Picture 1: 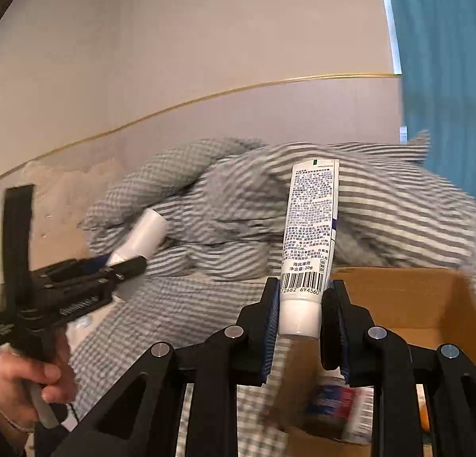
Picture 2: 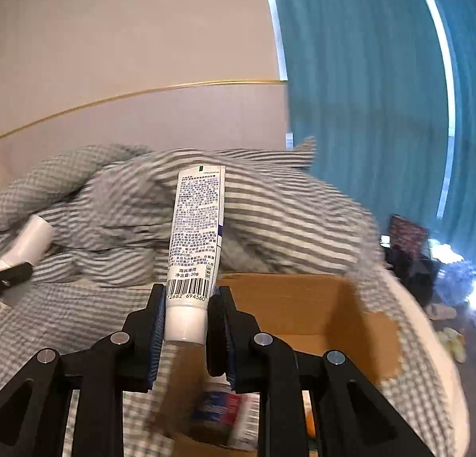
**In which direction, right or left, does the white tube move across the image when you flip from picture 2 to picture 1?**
right

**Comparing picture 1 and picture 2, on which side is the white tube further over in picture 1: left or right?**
right

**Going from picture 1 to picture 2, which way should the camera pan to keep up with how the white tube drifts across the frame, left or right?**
left

